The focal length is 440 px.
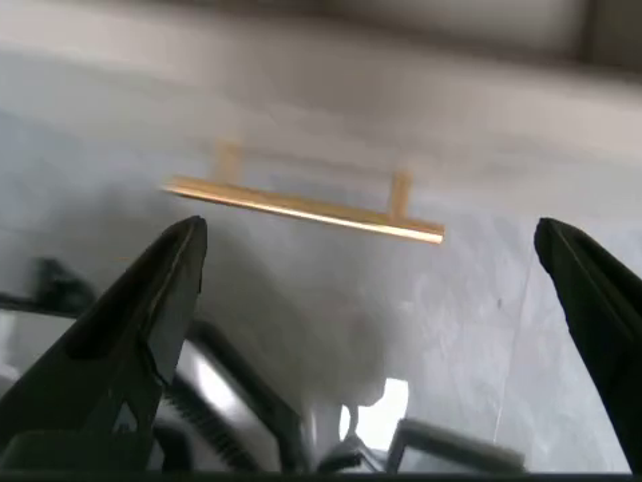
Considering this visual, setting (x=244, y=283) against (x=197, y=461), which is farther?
(x=244, y=283)

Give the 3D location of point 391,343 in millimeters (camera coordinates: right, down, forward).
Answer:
(112, 162, 687)

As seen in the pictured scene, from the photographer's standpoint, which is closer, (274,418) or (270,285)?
(274,418)

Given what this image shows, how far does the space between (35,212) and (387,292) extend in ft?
1.88

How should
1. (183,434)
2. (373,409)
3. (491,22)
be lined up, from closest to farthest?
(491,22)
(183,434)
(373,409)

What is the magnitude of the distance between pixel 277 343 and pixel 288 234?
0.568ft

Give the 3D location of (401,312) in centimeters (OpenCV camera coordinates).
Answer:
(12.9, 11.3, 68.5)

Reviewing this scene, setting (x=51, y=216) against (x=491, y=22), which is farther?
(x=51, y=216)

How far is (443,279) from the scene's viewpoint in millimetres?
680

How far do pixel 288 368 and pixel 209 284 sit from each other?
183 millimetres

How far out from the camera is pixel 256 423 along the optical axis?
0.47m

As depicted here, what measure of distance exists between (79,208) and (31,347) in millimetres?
295

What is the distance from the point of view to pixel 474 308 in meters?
0.68

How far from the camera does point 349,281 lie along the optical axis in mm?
688

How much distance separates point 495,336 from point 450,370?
8.9 cm

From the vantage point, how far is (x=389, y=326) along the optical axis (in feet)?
2.25

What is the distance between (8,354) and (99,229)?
0.27 metres

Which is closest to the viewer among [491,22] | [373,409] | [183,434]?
[491,22]

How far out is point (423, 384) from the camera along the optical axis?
685mm

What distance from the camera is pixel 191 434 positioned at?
0.45 metres

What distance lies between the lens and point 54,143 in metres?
0.71

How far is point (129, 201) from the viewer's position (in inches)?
27.46

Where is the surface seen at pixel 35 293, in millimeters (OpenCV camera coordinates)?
(-453, 84, 713)
